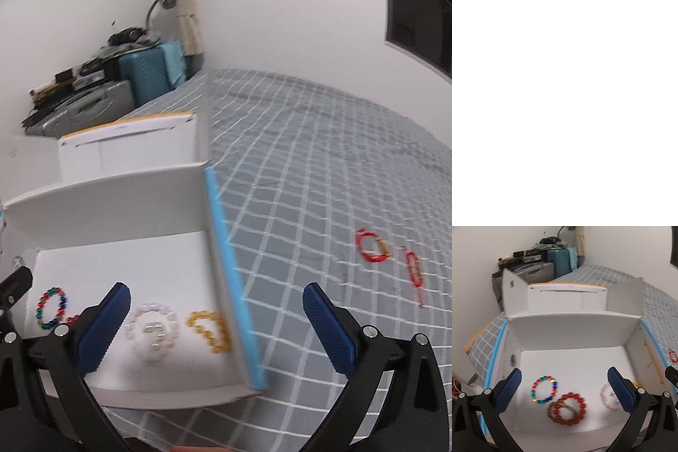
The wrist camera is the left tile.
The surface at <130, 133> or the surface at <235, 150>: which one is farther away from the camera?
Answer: the surface at <235, 150>
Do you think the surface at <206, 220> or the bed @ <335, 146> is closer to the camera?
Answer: the surface at <206, 220>
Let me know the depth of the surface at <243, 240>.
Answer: roughly 31.7 centimetres
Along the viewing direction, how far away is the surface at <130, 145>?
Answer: roughly 41.4 centimetres
